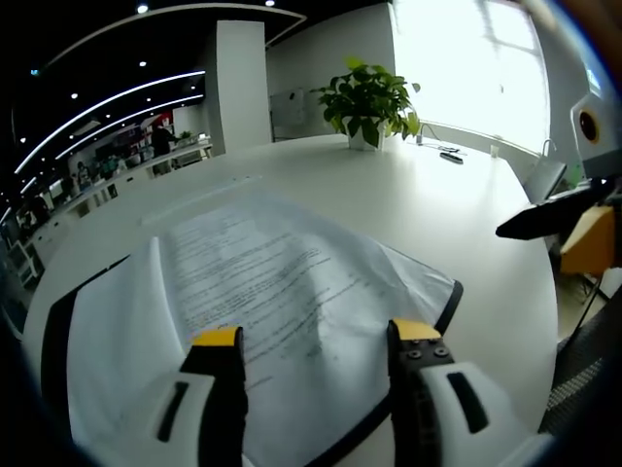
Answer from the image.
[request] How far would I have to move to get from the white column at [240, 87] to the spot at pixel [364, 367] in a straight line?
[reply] Roughly 2.994 metres.
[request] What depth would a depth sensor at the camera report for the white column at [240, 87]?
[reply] Roughly 2.080 metres.
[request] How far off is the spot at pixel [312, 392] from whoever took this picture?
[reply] Roughly 0.083 metres.
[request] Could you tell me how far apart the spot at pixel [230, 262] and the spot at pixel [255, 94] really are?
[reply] Roughly 2.938 metres.
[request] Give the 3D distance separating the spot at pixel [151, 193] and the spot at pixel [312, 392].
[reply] Roughly 0.693 metres.
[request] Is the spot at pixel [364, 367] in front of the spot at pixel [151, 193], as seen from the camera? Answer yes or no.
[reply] Yes.
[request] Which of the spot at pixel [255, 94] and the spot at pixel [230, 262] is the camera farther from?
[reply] The spot at pixel [255, 94].
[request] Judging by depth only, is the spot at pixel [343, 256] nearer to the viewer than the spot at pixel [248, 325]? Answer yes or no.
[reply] No.
